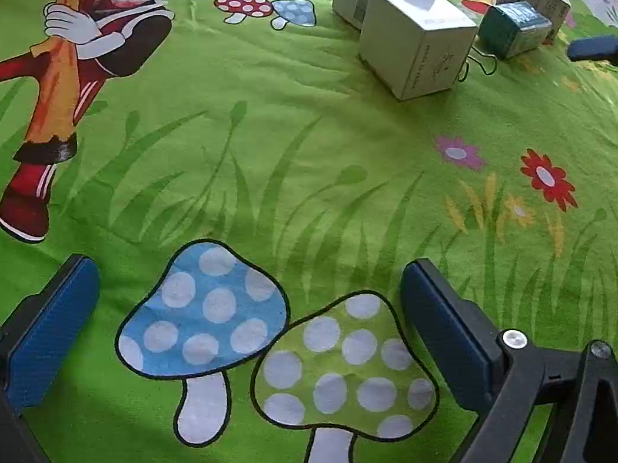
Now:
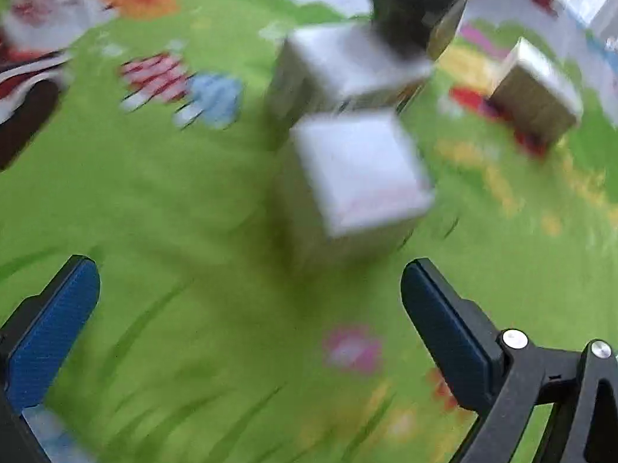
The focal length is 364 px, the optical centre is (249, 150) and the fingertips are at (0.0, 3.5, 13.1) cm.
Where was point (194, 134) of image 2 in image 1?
[290, 31]
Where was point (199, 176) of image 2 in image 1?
[305, 53]
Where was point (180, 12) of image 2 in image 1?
out of view
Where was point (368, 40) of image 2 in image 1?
out of view
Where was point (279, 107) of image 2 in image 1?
[348, 8]
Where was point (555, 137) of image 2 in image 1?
[557, 27]
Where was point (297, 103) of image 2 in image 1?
out of view
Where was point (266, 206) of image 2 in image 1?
[360, 65]
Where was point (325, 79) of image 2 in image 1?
out of view
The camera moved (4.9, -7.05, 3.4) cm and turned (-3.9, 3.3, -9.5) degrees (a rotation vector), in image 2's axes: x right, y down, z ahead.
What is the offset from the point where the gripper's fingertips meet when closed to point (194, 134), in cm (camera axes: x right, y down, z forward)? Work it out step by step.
In image 1: (290, 31)
Lens distortion: small
Without the rotation = (290, 31) rotated by (3.9, -3.3, 9.5) degrees = (291, 11)
Disparity in y = 11 − 134 = -123 px
Pixels from centre = 11 − 150 = -139 px
Depth = (focal length × move down − pixels from centre × move ahead) ÷ disparity = (364 × (-7.05) − (-139) × 3.4) ÷ (-123) = (-2566.2 − (-472.6)) ÷ (-123) = -2093.6 ÷ (-123) = 17.0 cm
Right of the camera = (x − centre x) × depth ÷ focal length = (194 − 249) × 17.0 ÷ 364 = -2.6 cm
Down from the camera = (y − centre y) × depth ÷ focal length = (134 − 150) × 17.0 ÷ 364 = -0.7 cm
Offset = (right, down, depth) − fingertips = (-2.6, -0.7, 17.0) − (0.0, 3.5, 13.1) = (-2.6, -4.2, 3.9) cm
Between the fingers? no
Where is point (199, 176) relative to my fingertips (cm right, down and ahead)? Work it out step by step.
In image 1: (305, 53)
Lens distortion: small
Without the rotation = (305, 53) rotated by (3.9, -3.3, 9.5) degrees = (302, 36)
Disparity in y = 36 − 176 = -140 px
Pixels from centre = 36 − 150 = -114 px
Depth = (focal length × move down − pixels from centre × move ahead) ÷ disparity = (364 × (-7.05) − (-114) × 3.4) ÷ (-140) = (-2566.2 − (-387.6)) ÷ (-140) = -2178.6 ÷ (-140) = 15.6 cm
Right of the camera = (x − centre x) × depth ÷ focal length = (199 − 249) × 15.6 ÷ 364 = -2.1 cm
Down from the camera = (y − centre y) × depth ÷ focal length = (176 − 150) × 15.6 ÷ 364 = 1.1 cm
Offset = (right, down, depth) − fingertips = (-2.1, 1.1, 15.6) − (0.0, 3.5, 13.1) = (-2.1, -2.4, 2.5) cm
Between the fingers? no
